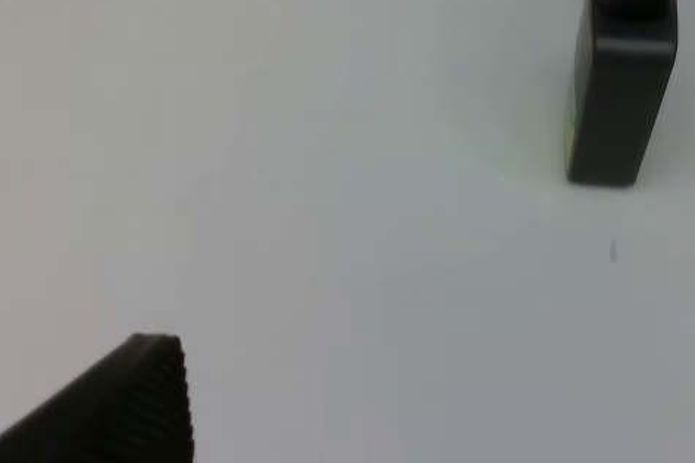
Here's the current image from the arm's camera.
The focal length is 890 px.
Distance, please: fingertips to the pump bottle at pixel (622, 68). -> 246 mm
